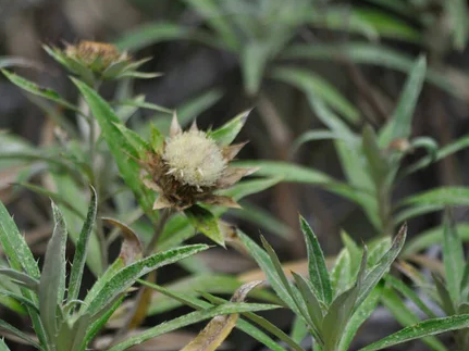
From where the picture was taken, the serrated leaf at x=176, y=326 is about 39.2 cm away.
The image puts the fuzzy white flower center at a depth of 40.2 cm.
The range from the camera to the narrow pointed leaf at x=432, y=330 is 39.6 cm.
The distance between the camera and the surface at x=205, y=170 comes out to 40.3 cm.
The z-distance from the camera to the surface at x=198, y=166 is 40.2 cm.
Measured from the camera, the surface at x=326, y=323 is 39.3 cm away.
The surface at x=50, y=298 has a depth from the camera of 36.4 cm.
